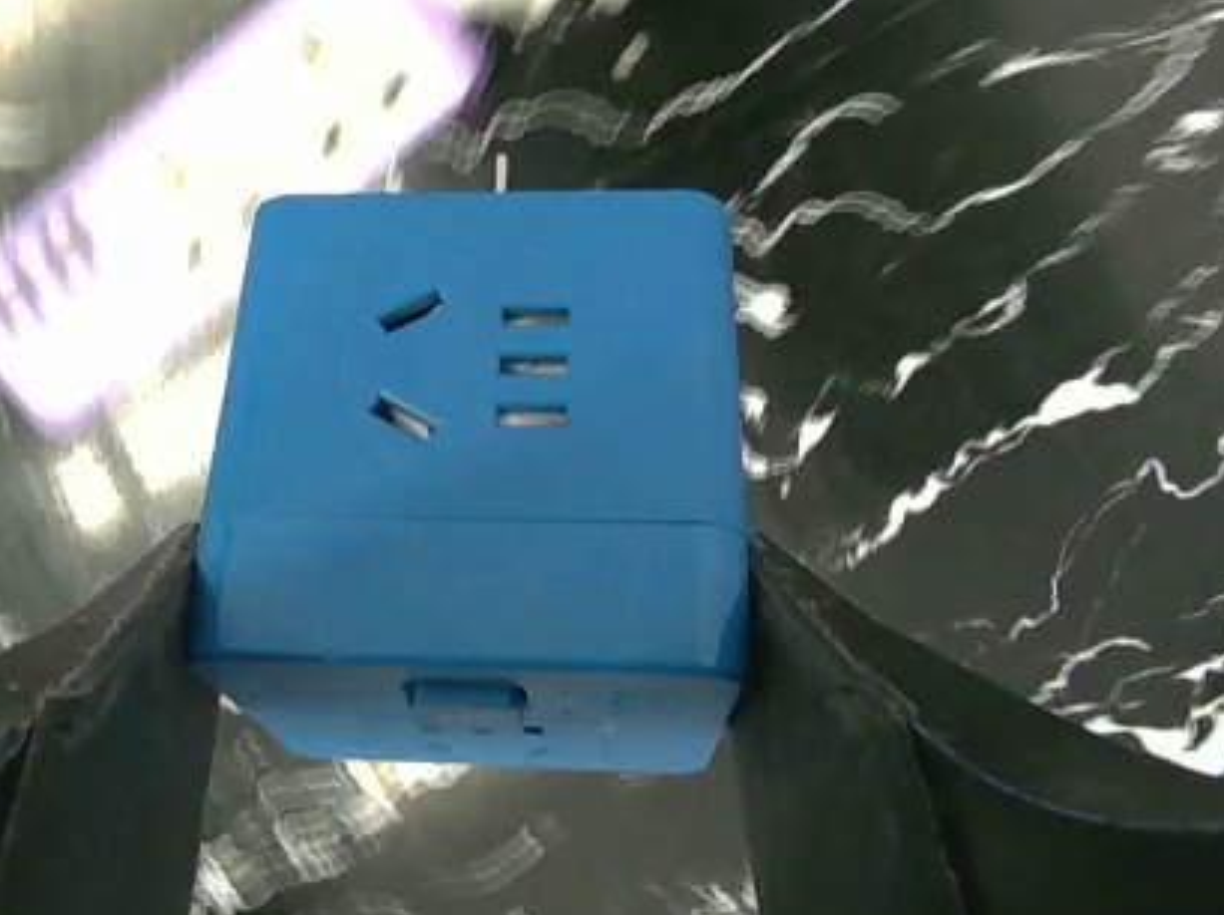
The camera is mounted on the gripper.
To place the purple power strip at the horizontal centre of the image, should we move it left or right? right
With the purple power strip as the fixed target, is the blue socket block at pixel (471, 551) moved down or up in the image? up
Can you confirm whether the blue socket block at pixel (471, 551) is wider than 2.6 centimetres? yes
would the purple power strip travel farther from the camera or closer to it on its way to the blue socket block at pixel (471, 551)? closer
